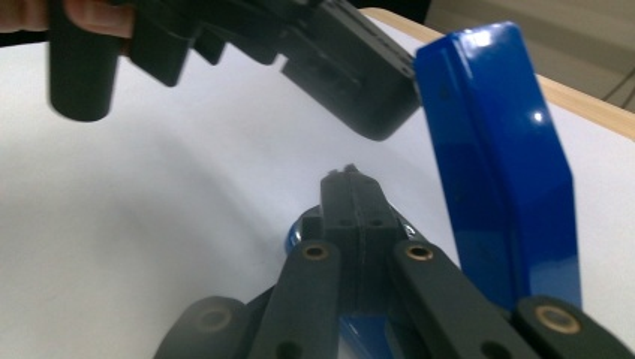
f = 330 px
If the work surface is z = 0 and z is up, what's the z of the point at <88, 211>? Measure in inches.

It's 0.0 inches up.

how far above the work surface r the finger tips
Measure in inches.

The tips are 2.2 inches up.

